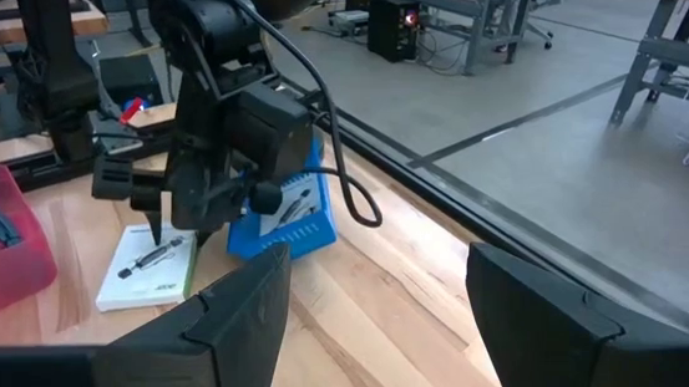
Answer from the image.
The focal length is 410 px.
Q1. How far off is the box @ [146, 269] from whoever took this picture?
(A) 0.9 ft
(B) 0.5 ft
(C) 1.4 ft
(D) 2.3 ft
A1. (C) 1.4 ft

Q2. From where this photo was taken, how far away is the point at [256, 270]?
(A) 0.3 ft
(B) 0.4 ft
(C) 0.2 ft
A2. (A) 0.3 ft

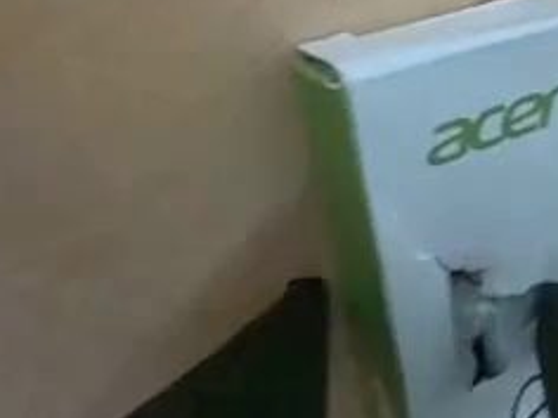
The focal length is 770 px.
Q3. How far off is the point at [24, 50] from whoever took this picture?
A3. 0.2 ft.

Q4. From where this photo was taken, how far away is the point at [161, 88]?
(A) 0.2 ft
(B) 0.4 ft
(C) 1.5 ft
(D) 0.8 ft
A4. (A) 0.2 ft

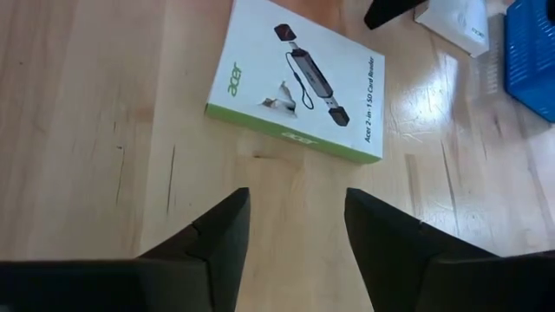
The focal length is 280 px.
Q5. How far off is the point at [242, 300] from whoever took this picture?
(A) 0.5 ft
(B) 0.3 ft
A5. (A) 0.5 ft

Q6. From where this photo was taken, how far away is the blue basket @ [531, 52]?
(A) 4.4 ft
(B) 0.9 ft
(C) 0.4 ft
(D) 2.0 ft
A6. (B) 0.9 ft

